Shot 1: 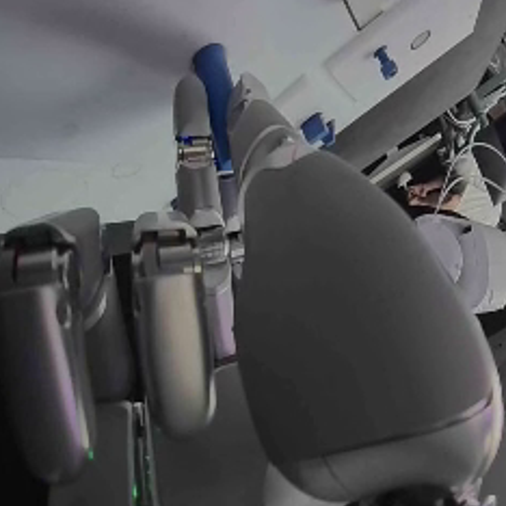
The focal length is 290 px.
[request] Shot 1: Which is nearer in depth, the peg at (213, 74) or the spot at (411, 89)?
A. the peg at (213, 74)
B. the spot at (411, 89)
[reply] A.
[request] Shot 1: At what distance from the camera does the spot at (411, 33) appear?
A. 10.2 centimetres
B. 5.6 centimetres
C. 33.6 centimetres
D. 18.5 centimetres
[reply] D.
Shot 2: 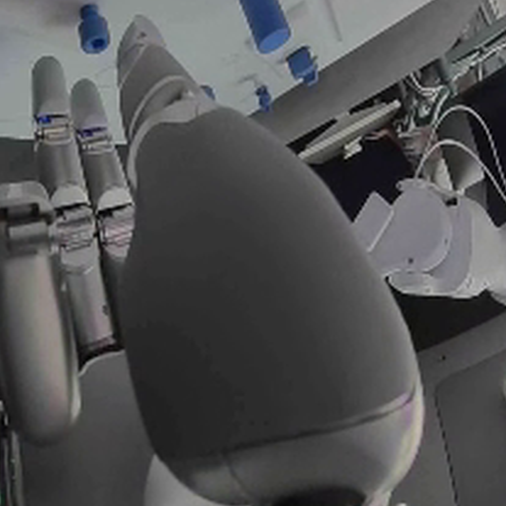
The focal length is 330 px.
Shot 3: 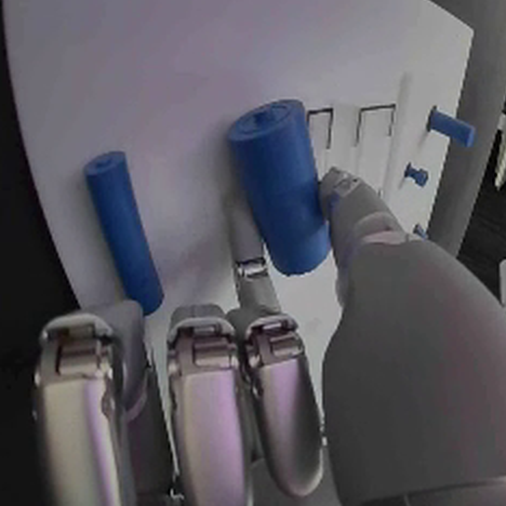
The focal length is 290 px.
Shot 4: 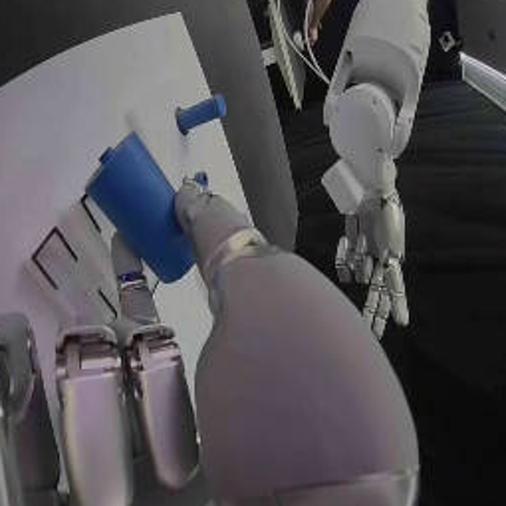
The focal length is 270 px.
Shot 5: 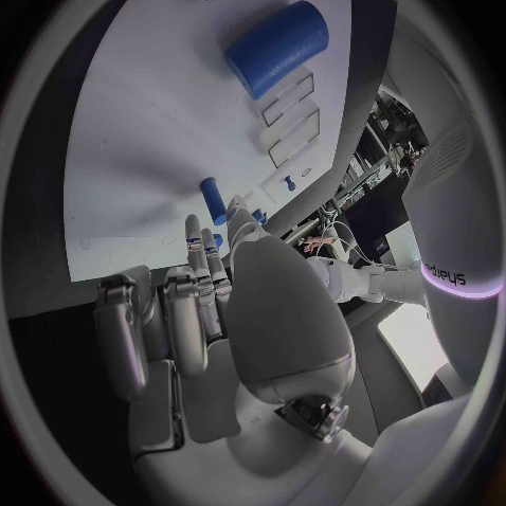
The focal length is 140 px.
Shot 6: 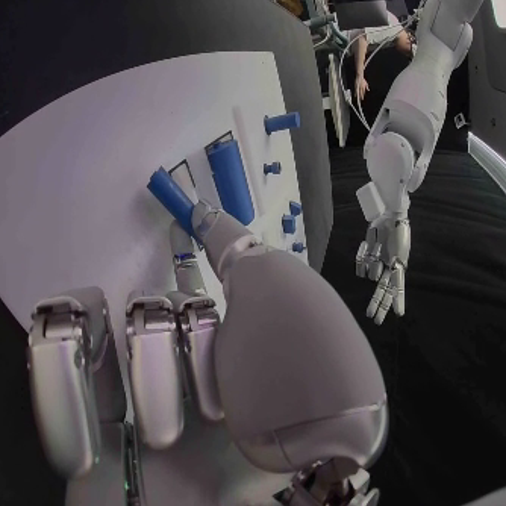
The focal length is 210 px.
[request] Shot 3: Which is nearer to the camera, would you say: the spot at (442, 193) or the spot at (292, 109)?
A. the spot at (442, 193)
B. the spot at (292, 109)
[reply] B.
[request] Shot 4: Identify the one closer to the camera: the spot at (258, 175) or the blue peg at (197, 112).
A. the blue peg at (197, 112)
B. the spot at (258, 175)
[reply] A.
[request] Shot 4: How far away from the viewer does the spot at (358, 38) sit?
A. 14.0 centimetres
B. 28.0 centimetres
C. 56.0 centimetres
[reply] B.
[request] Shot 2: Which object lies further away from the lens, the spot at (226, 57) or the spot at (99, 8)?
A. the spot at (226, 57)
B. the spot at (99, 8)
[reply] A.
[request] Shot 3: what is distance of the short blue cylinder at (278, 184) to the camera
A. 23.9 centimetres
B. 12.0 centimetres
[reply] B.
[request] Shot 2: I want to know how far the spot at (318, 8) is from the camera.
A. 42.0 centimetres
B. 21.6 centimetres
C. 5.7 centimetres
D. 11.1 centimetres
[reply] B.
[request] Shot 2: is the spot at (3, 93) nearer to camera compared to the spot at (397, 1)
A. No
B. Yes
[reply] B.
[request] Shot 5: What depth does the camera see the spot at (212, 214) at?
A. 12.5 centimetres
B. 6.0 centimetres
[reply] A.
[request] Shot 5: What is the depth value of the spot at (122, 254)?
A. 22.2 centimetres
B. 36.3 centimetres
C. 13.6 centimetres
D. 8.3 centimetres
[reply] C.
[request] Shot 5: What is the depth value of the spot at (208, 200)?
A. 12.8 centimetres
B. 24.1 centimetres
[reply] A.
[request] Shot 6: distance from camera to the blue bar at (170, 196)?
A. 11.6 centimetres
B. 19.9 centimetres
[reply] A.
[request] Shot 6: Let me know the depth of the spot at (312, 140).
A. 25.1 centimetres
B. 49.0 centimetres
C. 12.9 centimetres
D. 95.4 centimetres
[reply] B.
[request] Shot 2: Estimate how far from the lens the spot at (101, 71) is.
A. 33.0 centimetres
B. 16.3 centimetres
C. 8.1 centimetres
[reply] B.
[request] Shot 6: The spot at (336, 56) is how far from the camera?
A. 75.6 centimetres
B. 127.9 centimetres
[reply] B.
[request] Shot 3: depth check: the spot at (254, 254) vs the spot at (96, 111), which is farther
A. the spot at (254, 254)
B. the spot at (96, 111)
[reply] A.
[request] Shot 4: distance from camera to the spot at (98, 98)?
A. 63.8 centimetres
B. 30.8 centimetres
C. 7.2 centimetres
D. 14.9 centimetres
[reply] D.
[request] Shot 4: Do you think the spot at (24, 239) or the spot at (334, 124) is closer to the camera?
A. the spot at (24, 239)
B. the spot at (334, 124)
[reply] A.
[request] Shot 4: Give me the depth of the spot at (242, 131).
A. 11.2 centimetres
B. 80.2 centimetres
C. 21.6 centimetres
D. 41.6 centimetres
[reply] D.
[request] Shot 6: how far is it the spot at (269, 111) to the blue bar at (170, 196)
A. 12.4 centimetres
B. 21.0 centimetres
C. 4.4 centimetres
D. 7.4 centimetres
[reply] B.
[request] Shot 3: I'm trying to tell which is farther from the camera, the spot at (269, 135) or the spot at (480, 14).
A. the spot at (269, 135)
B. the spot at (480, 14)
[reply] B.
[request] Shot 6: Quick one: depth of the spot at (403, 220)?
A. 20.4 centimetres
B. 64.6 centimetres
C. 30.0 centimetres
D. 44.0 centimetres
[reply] C.
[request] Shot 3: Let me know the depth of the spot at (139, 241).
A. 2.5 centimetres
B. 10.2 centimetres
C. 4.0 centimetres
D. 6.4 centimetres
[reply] B.
